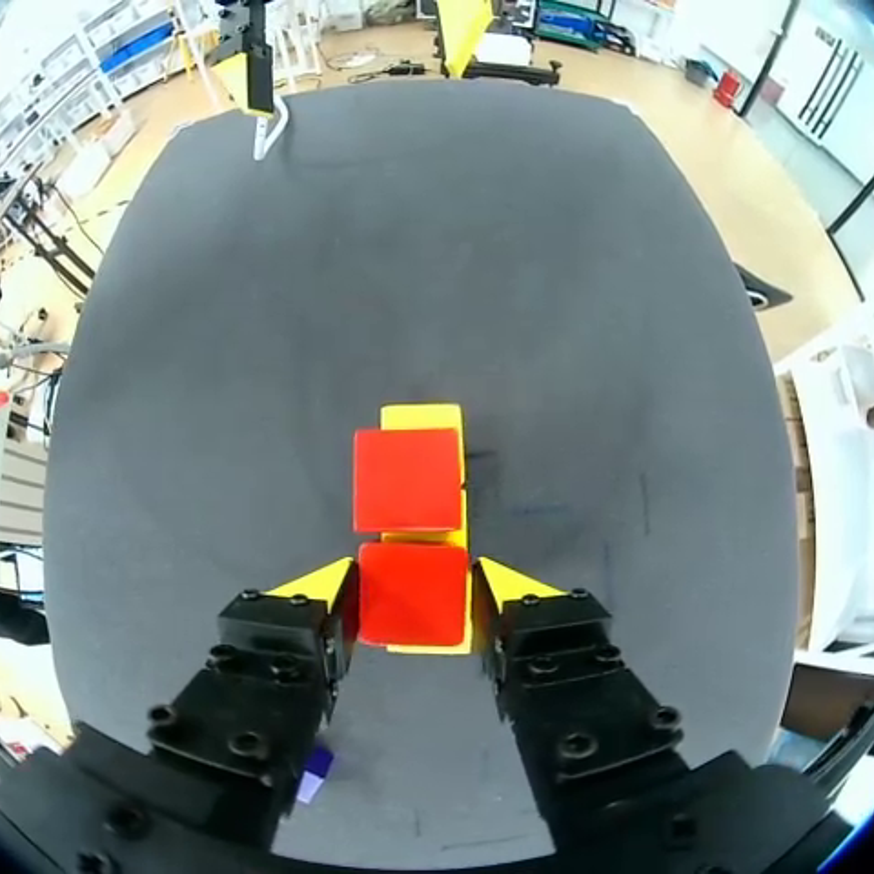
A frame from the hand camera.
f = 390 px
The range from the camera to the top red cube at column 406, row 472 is 0.109m.
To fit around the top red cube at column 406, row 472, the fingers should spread 0.030m.
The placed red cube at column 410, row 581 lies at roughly 0.113m from the camera.
